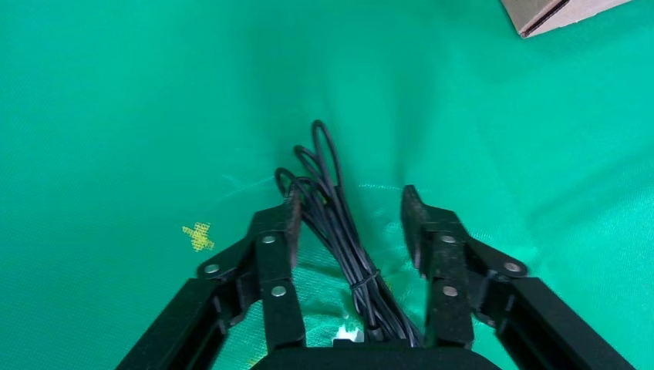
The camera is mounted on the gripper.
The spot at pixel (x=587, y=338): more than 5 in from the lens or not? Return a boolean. False
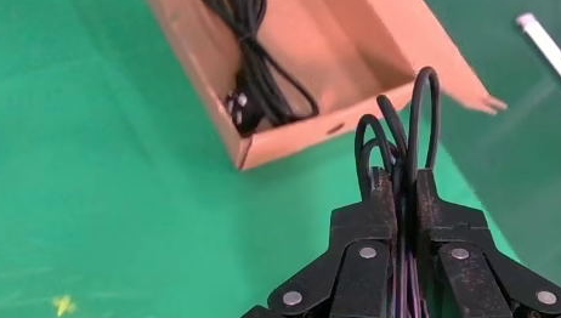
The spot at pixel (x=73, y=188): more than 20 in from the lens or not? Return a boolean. False
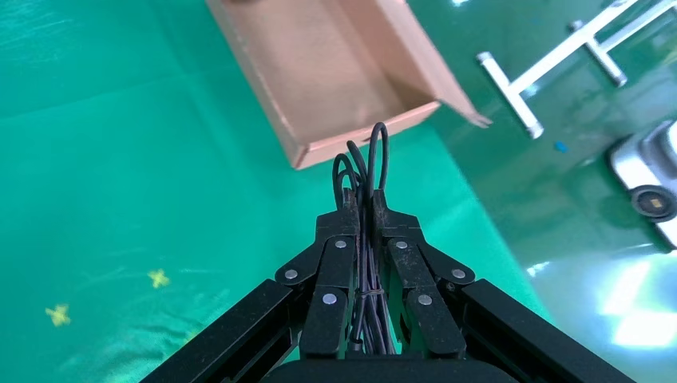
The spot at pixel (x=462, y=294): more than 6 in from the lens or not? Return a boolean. False
